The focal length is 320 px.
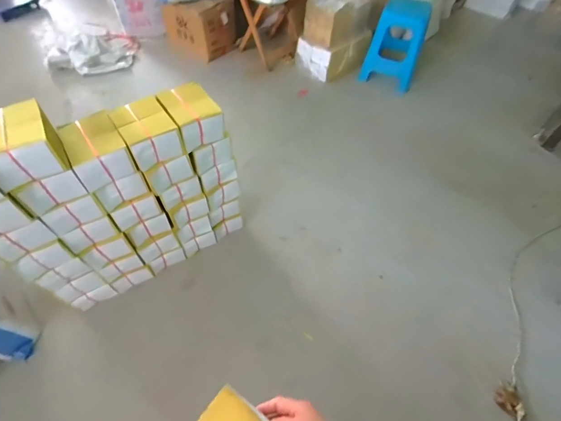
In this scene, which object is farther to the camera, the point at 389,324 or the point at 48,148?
the point at 389,324

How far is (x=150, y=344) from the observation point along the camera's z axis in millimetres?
1331

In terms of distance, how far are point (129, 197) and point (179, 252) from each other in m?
0.397

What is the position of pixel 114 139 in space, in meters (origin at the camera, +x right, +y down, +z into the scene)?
(-0.507, -0.218, 0.962)

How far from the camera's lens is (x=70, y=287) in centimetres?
115.9

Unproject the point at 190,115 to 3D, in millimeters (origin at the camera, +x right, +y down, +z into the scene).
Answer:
(-295, -310, 1031)

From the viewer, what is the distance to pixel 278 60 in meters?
2.321

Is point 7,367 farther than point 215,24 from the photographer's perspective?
No

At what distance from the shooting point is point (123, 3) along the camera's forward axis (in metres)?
2.315

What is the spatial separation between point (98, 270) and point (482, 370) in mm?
1580

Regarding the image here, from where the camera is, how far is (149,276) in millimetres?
1370

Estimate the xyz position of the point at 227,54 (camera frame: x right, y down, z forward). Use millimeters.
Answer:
(-399, -1174, 2388)

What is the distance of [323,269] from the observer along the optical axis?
5.040 feet

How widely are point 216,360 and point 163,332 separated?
0.842 ft

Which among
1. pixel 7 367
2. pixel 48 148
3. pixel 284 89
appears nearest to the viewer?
pixel 48 148

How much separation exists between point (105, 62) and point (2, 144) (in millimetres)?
1730

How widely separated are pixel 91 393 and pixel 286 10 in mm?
2545

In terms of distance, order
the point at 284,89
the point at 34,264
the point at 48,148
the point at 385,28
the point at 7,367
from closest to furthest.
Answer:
the point at 48,148, the point at 34,264, the point at 7,367, the point at 385,28, the point at 284,89

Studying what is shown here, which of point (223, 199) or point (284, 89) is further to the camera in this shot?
point (284, 89)

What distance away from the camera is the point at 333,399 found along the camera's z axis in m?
1.239

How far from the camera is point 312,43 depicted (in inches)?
82.84

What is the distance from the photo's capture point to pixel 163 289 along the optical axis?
1.396 m

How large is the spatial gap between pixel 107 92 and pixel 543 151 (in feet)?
9.049
